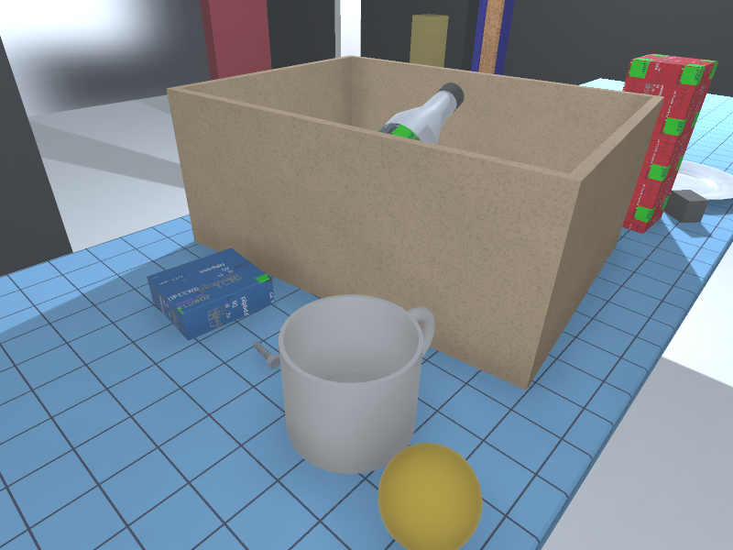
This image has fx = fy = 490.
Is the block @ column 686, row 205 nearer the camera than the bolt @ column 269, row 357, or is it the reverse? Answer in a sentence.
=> For the block @ column 686, row 205 versus the bolt @ column 269, row 357, closer to the camera is the bolt.
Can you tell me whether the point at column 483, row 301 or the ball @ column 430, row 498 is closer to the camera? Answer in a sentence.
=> In the comparison between the point at column 483, row 301 and the ball @ column 430, row 498, the closer to the camera is the ball @ column 430, row 498.
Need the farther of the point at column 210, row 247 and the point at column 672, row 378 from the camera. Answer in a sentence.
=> Of the pair the point at column 210, row 247 and the point at column 672, row 378, the one farther out is the point at column 672, row 378.
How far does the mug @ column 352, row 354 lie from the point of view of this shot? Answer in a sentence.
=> The distance between the camera and the mug @ column 352, row 354 comes out to 0.378 m.
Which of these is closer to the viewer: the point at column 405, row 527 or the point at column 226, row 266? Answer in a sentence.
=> Looking at the point at column 405, row 527 and the point at column 226, row 266, what sits nearer the lens is the point at column 405, row 527.
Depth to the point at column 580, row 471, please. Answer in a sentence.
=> The image puts the point at column 580, row 471 at a depth of 0.321 m.
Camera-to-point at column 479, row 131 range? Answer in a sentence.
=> The point at column 479, row 131 appears at a camera distance of 0.622 m.
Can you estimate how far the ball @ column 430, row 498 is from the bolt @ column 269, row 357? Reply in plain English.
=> Straight-line distance, the bolt @ column 269, row 357 to the ball @ column 430, row 498: 0.188 m.
